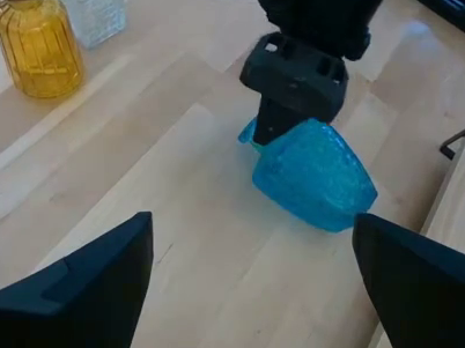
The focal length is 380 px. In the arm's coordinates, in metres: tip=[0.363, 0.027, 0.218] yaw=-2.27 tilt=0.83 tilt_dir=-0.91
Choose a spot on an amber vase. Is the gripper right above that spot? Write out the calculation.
Amber vase: at (28, 12)
Spot straight below the gripper: (168, 304)
Offset right in the image ≈ -0.130 m
Offset up in the image ≈ 0.196 m
Image right, in the arm's axes = (cos(yaw), sin(yaw)) = (cos(-2.27), sin(-2.27)) = (-0.644, -0.765)
Image up, in the arm's axes = (-sin(yaw), cos(yaw)) = (0.765, -0.644)
Move = offset right · image right + offset up · image up = -0.130 · (-0.644, -0.765) + 0.196 · (0.765, -0.644) = (0.234, -0.027) m
New position = tip + move = (0.363, 0.027) + (0.234, -0.027) = (0.597, 0.000) m
Length of the move = √(0.234² + (-0.027)²) = 0.236 m
Lined up (within 0.02 m)? 0.236 ≥ 0.02, so no
